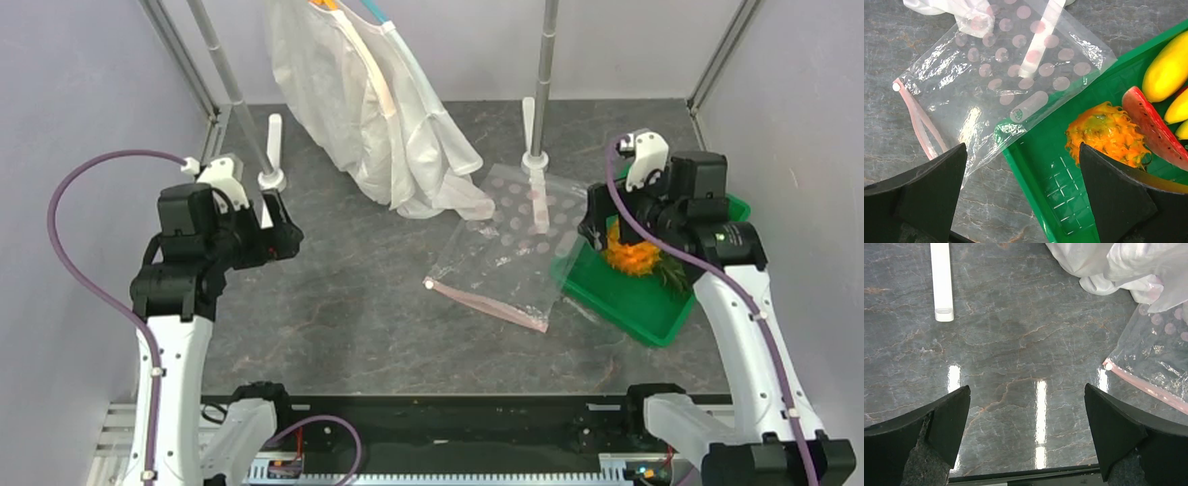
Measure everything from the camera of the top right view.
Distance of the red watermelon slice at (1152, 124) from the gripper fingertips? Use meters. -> 0.240 meters
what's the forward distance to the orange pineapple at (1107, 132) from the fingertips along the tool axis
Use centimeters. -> 7.1 centimeters
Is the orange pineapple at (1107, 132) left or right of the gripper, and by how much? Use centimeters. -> Right 10.7 centimeters
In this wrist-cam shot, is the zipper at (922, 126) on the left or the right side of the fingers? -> Left
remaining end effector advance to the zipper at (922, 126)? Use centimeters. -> 16.3 centimeters
